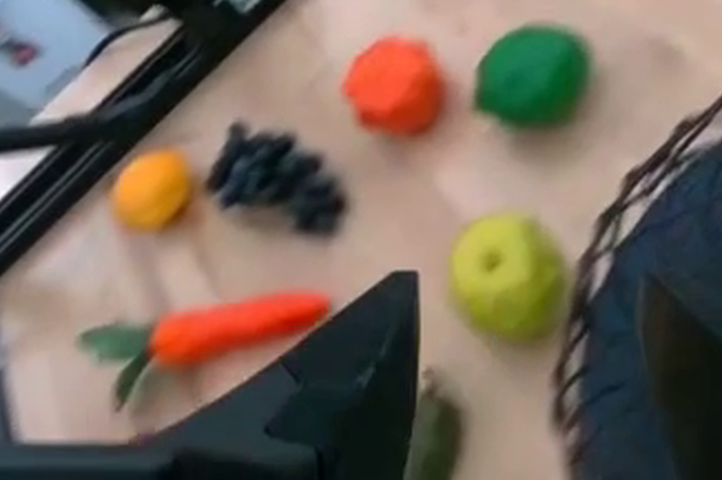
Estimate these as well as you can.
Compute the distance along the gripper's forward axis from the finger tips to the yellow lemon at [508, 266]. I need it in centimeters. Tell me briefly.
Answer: The yellow lemon at [508, 266] is 26.5 cm ahead.
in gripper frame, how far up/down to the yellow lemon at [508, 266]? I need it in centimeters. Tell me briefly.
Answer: Go 13.5 cm down.
